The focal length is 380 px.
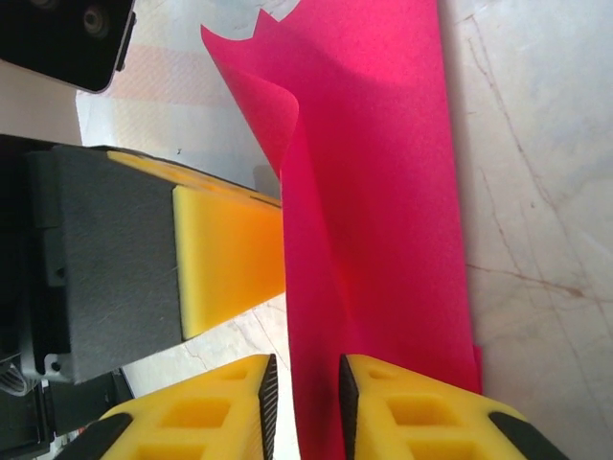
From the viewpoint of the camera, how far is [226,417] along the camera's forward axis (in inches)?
2.47

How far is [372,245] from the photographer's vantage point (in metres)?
0.101

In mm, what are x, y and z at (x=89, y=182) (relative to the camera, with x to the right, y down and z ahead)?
(-49, -11, 86)

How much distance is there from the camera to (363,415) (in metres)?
0.065

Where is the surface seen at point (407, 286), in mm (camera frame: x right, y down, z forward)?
(27, 14, 94)

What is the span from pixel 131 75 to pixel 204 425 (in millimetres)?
270

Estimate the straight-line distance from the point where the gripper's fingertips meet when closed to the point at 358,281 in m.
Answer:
0.028

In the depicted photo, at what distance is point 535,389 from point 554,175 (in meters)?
0.043

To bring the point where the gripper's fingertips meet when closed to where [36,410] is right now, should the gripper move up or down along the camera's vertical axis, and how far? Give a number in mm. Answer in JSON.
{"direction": "down", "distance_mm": 145}

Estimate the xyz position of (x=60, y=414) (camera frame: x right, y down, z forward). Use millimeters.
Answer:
(-251, 191, 389)

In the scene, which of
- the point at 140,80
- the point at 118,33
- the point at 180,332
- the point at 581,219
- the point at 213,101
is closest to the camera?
the point at 581,219

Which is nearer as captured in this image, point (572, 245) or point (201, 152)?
point (572, 245)

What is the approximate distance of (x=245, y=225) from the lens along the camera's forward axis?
8.8 centimetres

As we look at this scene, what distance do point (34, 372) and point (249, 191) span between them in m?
0.077

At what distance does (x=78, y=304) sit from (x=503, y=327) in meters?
0.097

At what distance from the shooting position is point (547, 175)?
0.227 feet

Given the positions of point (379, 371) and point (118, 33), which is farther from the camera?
point (118, 33)

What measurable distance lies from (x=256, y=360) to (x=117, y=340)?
0.034 m

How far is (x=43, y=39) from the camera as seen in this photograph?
10.5cm

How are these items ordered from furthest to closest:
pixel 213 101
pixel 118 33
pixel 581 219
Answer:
1. pixel 213 101
2. pixel 118 33
3. pixel 581 219

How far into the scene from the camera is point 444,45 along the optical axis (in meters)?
0.082

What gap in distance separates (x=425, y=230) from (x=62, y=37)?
0.381 ft

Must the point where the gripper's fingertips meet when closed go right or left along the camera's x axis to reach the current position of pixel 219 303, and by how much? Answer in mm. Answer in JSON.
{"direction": "left", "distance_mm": 20}

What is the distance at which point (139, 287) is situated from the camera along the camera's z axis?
87 millimetres

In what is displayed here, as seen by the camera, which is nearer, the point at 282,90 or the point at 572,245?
the point at 572,245

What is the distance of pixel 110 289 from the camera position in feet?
0.289

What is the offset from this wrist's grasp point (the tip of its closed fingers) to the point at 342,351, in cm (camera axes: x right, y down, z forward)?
(1.0, -0.2, 1.0)
